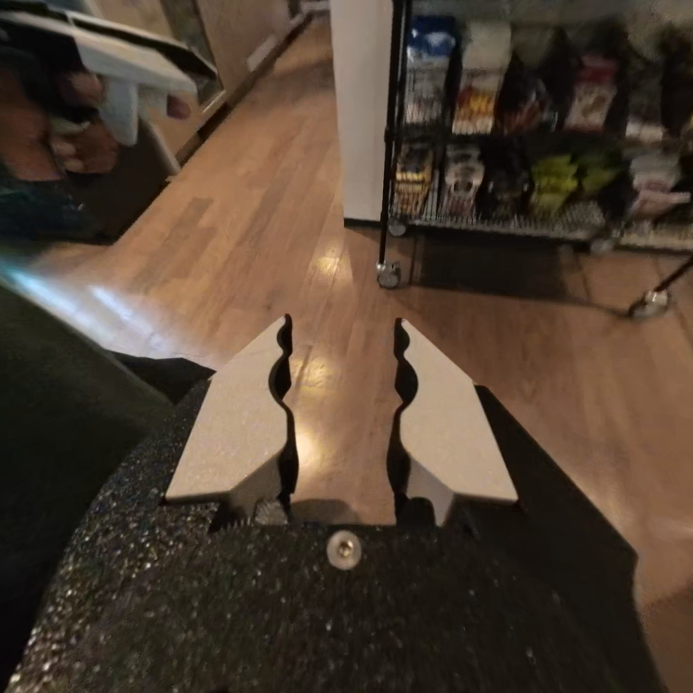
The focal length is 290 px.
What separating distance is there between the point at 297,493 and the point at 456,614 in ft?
3.792

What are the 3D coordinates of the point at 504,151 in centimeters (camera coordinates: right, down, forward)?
(60.7, -74.7, 111.5)

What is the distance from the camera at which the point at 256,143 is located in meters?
2.463

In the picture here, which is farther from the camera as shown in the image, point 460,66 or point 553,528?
point 460,66

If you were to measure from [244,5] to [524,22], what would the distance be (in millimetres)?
3221

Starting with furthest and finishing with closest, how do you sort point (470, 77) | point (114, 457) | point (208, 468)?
point (470, 77), point (114, 457), point (208, 468)

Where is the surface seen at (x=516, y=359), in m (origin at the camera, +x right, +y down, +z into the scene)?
(0.766, 0.058, 1.312)

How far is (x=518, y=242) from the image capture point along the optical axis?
170.1 cm

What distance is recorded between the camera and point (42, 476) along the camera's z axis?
0.680 ft

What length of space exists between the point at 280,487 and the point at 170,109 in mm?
345

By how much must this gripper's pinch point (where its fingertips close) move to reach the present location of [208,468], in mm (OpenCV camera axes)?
(-32, 42, -86)

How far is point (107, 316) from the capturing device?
1550mm

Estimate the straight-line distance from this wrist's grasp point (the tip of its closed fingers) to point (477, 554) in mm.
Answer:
117

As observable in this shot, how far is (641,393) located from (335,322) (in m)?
1.345

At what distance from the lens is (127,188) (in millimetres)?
1890

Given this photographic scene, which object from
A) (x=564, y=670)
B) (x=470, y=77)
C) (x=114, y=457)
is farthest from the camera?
(x=470, y=77)

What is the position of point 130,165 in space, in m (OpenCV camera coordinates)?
(-1.406, -1.181, 1.893)

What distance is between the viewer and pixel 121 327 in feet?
4.946

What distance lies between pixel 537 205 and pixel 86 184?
1.308 m

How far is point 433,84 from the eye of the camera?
0.927 metres

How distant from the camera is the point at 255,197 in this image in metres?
2.056

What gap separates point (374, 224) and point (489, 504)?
1.928 m

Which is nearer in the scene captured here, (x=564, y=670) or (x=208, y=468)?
(x=564, y=670)

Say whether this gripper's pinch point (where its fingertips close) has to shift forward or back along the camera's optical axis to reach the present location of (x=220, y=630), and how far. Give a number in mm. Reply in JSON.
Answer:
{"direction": "back", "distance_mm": 112}

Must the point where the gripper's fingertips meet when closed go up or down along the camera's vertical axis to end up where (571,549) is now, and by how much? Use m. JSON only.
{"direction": "down", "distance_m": 0.052}

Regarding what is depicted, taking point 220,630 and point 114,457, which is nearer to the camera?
point 220,630

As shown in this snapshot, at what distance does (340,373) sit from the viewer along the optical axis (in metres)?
1.317
